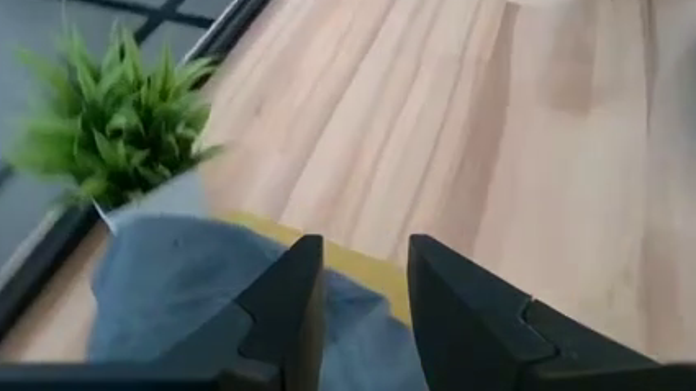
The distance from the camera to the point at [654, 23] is 55.9 centimeters.
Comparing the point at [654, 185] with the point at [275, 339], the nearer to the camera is the point at [275, 339].
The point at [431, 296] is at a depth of 8.9 centimeters.
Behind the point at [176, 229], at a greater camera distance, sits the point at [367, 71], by 26.6 centimeters.
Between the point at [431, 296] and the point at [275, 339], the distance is 3.3 centimeters.
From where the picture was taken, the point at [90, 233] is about 39.0 centimeters away.
